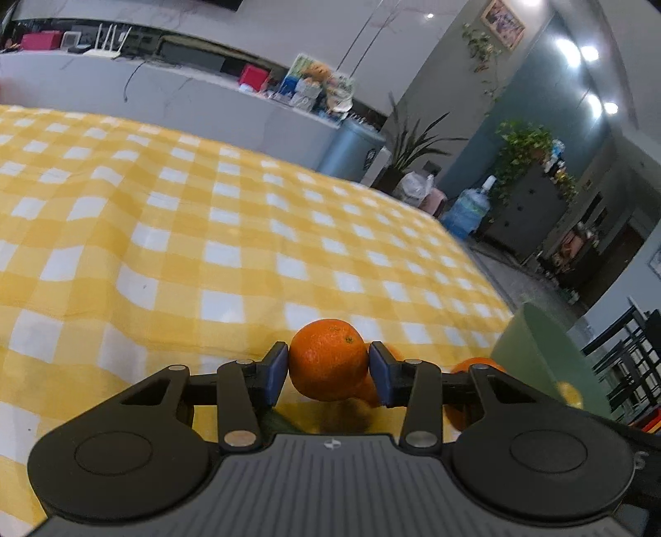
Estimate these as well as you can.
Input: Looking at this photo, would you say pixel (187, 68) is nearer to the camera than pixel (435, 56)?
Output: Yes.
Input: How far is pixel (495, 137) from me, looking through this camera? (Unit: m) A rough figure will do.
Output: The camera sees pixel (495, 137) at a depth of 2.1 meters.
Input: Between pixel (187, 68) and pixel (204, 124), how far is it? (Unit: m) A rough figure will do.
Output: From pixel (204, 124) to pixel (187, 68) it is 0.4 meters.
